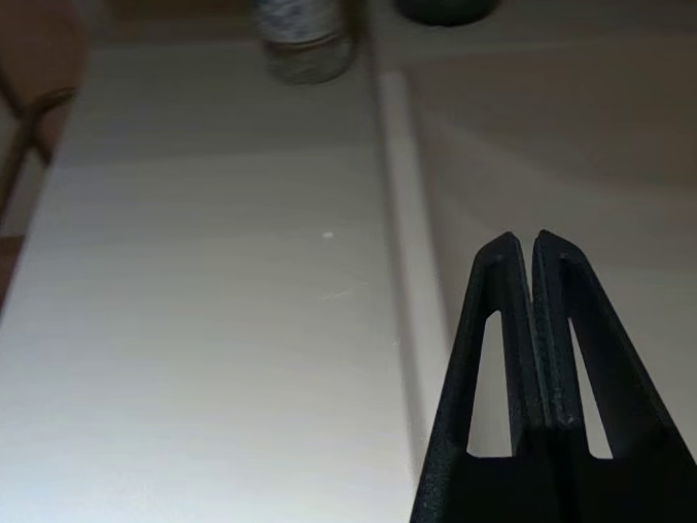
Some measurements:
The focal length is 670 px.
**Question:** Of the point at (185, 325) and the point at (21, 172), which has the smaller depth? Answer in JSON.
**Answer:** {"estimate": "point at (185, 325)"}

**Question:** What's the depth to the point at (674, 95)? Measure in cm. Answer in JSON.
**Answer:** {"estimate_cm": 45.9}

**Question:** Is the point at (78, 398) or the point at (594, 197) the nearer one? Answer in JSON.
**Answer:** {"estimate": "point at (78, 398)"}

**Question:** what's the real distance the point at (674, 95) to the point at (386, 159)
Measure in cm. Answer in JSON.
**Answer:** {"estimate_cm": 23.3}

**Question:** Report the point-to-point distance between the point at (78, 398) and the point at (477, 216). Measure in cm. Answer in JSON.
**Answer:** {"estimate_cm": 25.4}

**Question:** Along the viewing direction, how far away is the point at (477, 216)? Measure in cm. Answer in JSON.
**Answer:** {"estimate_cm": 43.8}

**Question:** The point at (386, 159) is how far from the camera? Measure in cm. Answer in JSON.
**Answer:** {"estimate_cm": 39.5}

